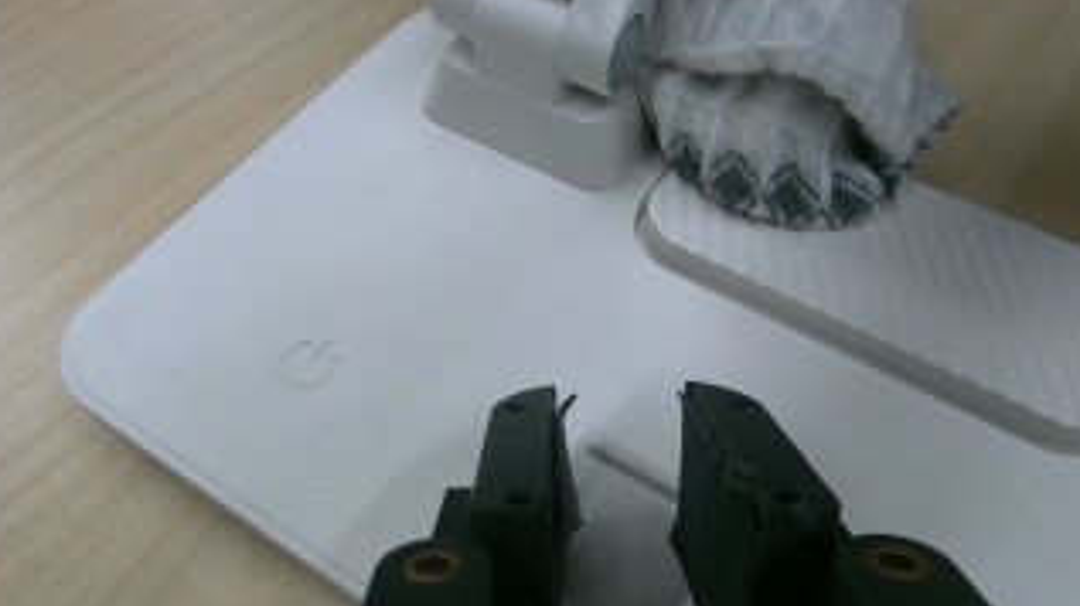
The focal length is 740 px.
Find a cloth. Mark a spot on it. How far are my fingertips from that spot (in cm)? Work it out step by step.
Where the fingertips would meet: pixel (632, 437), depth ≈ 11.2 cm
Cloth: pixel (792, 97), depth ≈ 12.8 cm
Forward = object depth - fingertip depth = 12.8 - 11.2 = 1.6 cm
Right of the fingertips ≈ 2.9 cm
Down from the fingertips ≈ -5.8 cm
Distance = √(forward² + right² + down²) = √(1.6² + 2.9² + (-5.8)²) = 6.7 cm
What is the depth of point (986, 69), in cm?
19.5
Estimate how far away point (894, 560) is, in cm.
6.6
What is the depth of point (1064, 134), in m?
0.183
